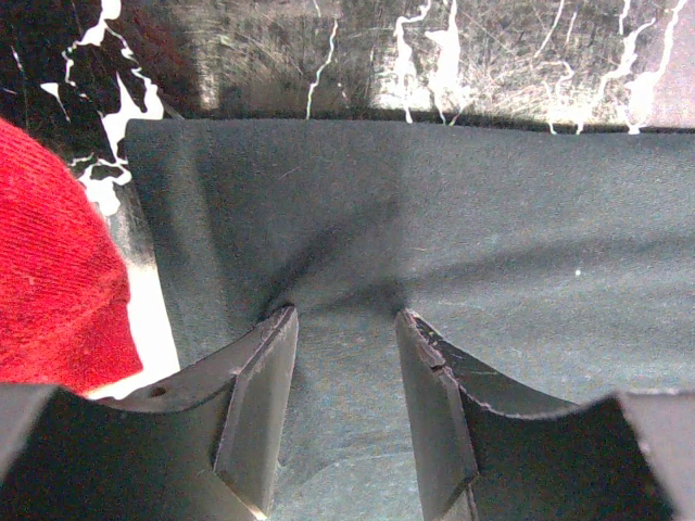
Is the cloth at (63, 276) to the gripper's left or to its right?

Pretty sure it's left.

